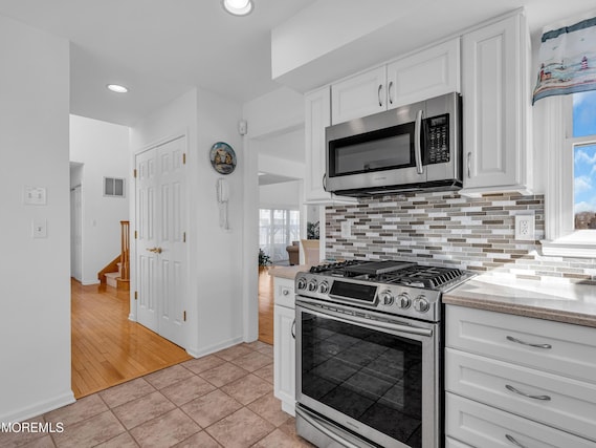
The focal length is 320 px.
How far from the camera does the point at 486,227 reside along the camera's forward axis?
180 centimetres

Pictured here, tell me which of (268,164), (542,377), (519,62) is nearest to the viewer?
(542,377)

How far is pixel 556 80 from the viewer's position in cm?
151

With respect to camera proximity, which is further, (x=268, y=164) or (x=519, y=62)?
(x=268, y=164)

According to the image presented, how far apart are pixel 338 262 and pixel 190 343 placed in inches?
69.7

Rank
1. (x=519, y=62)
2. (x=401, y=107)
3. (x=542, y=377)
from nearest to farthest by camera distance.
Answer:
(x=542, y=377) → (x=519, y=62) → (x=401, y=107)

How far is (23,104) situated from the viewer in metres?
2.02

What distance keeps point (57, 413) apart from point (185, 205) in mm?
1828

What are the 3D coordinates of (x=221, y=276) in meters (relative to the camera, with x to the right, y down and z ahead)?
(-0.76, 0.52, 3.16)

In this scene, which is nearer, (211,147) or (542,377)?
(542,377)

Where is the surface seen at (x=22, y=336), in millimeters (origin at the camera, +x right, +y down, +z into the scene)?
(-1750, 712, 1995)

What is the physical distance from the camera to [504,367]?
123 centimetres

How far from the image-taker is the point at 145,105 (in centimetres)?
338

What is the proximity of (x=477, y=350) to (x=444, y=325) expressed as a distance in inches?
5.7

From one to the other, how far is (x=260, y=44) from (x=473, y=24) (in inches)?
54.1

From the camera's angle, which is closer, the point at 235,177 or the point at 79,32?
the point at 79,32

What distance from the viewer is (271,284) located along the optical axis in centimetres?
617

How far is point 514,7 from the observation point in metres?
1.45

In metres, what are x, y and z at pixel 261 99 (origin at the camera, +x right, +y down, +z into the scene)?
(-0.37, -1.26, 3.21)

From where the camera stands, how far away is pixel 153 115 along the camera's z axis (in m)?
3.58

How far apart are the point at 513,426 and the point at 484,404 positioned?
109mm

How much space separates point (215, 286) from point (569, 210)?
8.95ft

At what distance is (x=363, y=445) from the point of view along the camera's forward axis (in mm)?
1563
